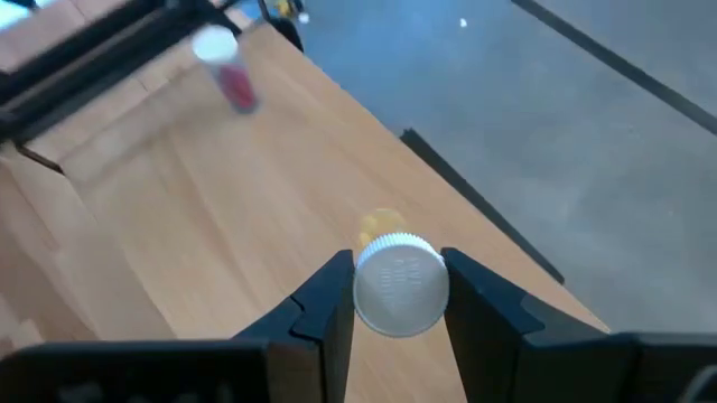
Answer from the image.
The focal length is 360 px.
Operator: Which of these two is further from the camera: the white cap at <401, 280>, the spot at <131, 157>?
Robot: My answer is the spot at <131, 157>.
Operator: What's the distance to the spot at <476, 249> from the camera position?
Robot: About 23.9 cm.
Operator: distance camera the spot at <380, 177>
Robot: The depth is 25.8 cm.
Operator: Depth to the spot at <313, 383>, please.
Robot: It's 5.6 cm away.
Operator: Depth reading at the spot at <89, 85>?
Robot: Depth: 47.0 cm.
